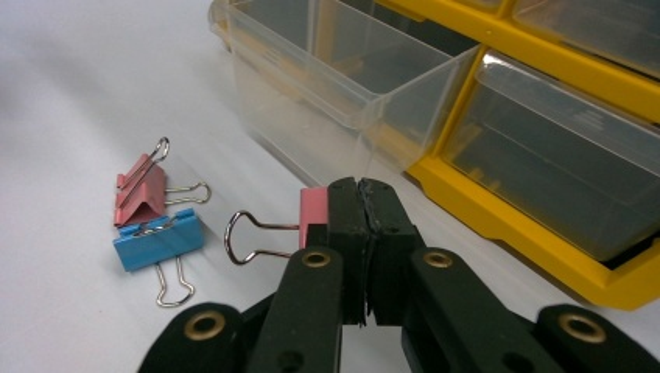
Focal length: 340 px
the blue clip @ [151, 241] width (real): 2.3 centimeters.
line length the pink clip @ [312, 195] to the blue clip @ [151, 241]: 11.2 centimeters.
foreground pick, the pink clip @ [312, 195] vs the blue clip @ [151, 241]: The pink clip.
